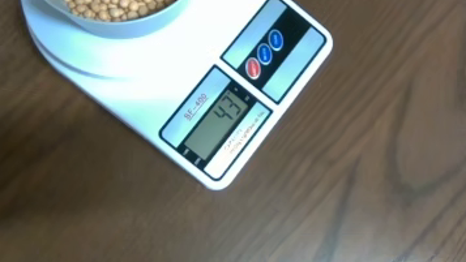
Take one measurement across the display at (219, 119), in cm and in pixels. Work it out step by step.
Actual size ≈ 5.1 cm
Edge pixels: (194, 151), (238, 98)
Apparent size = √((238 − 194)² + (151 − 98)²) = 69 px
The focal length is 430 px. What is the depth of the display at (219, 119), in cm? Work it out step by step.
Distance from the camera = focal length × actual size / apparent size = 430 × 5.1 / 69 = 31.8 cm
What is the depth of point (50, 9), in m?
0.281
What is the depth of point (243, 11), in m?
0.320
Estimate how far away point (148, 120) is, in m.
0.300
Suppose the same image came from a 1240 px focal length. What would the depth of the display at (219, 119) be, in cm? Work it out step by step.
Distance from the camera = focal length × actual size / apparent size = 1240 × 5.1 / 69 = 91.7 cm
